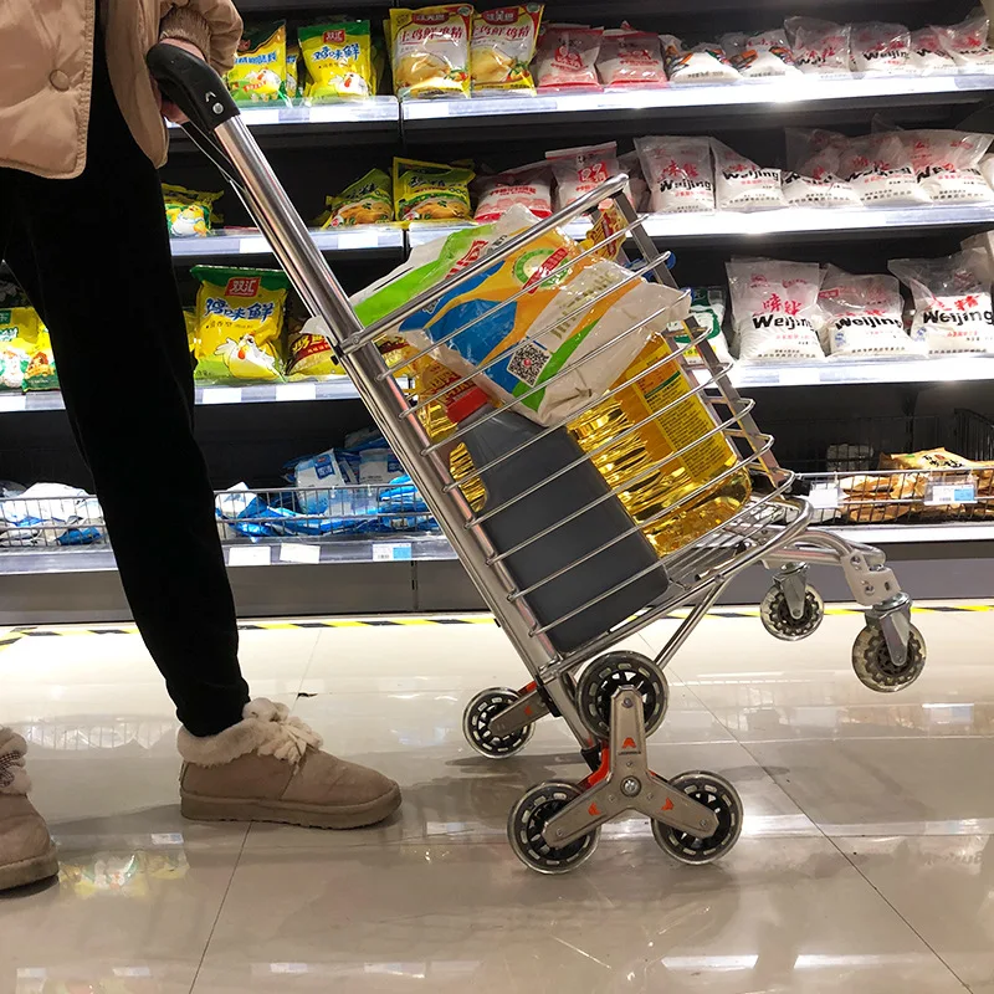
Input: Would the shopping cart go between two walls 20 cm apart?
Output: no
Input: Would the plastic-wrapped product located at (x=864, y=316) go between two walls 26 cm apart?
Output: yes
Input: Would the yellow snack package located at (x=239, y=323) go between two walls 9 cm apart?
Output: no
